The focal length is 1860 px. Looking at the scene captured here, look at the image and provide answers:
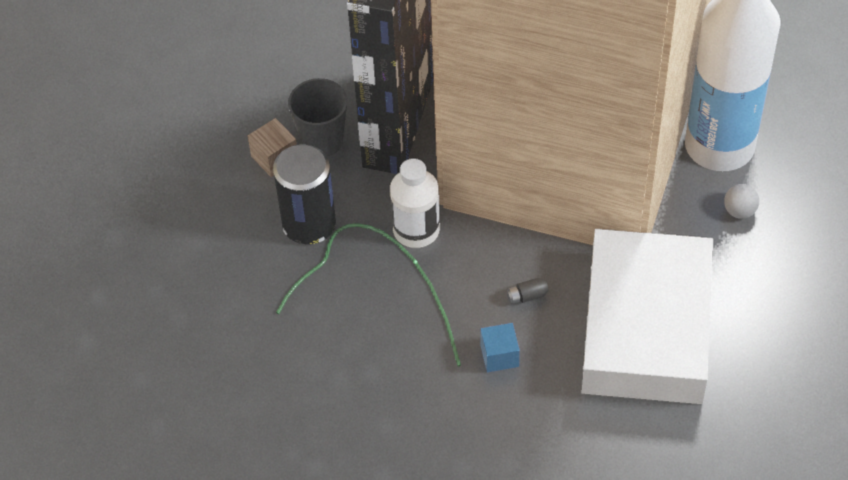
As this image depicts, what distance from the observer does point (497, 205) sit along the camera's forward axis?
2241 mm

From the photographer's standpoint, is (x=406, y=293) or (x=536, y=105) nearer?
(x=536, y=105)

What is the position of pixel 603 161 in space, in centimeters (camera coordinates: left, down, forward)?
(-20.3, -8.9, 210.2)

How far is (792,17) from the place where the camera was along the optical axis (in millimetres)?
2438

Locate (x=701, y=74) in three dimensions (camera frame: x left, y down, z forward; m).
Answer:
(-0.327, -0.195, 2.186)

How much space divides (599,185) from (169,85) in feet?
1.994

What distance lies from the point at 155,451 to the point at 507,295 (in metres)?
0.449

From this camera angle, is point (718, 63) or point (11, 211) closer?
point (718, 63)

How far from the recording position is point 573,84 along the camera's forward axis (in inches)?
79.05

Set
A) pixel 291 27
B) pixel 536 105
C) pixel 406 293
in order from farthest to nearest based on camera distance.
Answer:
1. pixel 291 27
2. pixel 406 293
3. pixel 536 105

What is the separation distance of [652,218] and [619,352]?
20.4 centimetres

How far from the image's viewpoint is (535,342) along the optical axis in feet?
7.121

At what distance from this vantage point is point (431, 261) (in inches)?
88.11

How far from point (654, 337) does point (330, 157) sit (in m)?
0.490

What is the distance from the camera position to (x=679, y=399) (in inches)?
83.25

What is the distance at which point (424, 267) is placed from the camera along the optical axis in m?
2.233

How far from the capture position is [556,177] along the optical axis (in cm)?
215.6
